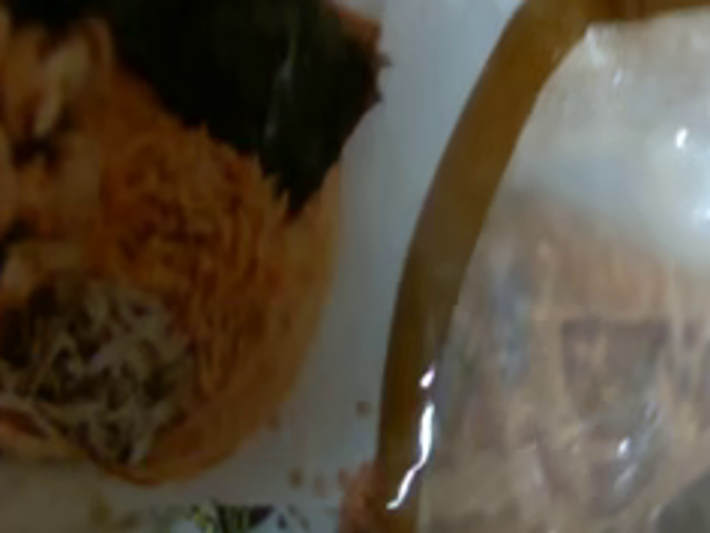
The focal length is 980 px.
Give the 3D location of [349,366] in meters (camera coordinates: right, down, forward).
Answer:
(0.000, 0.010, 0.094)

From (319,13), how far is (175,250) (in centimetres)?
2.4

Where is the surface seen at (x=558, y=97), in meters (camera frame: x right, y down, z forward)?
(0.020, -0.017, 0.095)

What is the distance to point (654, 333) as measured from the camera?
0.099 m

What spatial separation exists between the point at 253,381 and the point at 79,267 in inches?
0.69

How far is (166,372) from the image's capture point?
88mm

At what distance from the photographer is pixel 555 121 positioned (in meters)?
0.095

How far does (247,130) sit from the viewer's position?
88 millimetres

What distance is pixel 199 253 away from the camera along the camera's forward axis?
8.8 centimetres

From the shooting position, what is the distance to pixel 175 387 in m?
0.088

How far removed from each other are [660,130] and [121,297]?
54 millimetres

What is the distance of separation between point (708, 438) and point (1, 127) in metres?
0.074

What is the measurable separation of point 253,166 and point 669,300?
45 mm

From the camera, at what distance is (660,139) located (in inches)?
3.82

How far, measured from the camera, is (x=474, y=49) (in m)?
0.092

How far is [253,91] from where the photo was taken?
3.44 inches

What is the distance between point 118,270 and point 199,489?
21 mm

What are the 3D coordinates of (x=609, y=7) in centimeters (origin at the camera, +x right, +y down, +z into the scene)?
(2.5, -2.6, 9.3)
